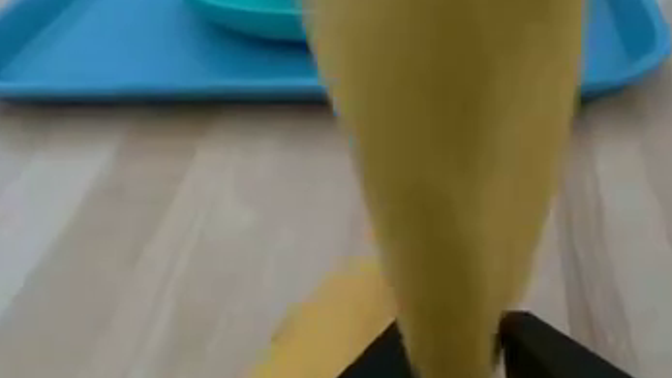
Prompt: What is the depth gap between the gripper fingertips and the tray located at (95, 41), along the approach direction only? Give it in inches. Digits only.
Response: 14.6

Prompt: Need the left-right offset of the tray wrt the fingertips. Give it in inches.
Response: left 9.1

